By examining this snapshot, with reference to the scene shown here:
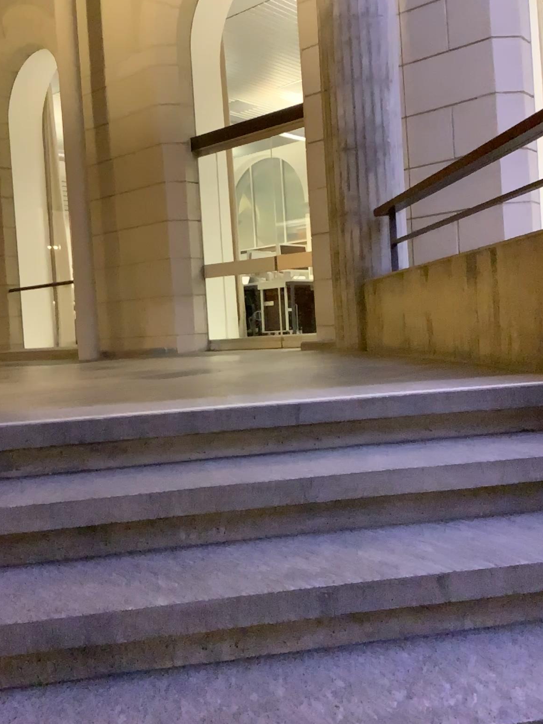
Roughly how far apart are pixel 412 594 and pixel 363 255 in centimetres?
351

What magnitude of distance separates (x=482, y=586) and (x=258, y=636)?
1.62 ft

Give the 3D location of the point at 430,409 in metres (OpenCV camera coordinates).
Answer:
(0.49, 0.14, 2.30)

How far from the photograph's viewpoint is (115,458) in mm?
2096

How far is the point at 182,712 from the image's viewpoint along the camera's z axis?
1.37 metres

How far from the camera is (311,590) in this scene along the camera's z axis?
5.17 feet

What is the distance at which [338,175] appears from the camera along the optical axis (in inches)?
193

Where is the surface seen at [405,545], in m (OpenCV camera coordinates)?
(0.31, 0.42, 1.74)

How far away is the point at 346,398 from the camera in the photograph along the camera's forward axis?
2.26 metres

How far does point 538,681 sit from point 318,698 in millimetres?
413

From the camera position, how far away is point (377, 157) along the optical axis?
16.1 ft

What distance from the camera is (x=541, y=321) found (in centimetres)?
266

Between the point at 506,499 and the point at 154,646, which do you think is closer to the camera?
the point at 154,646

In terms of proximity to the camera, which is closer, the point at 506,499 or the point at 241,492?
the point at 241,492

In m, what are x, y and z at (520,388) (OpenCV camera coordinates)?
(0.77, 0.08, 2.30)

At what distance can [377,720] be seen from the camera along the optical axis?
1307 mm

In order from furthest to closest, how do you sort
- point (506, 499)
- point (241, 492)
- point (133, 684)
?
point (506, 499) > point (241, 492) > point (133, 684)

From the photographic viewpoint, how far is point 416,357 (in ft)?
12.7

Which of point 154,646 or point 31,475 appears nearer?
point 154,646

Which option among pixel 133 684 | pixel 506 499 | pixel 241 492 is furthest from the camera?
pixel 506 499

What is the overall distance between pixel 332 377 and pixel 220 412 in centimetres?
66

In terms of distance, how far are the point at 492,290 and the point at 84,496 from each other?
1934mm

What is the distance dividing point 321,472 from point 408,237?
279 cm
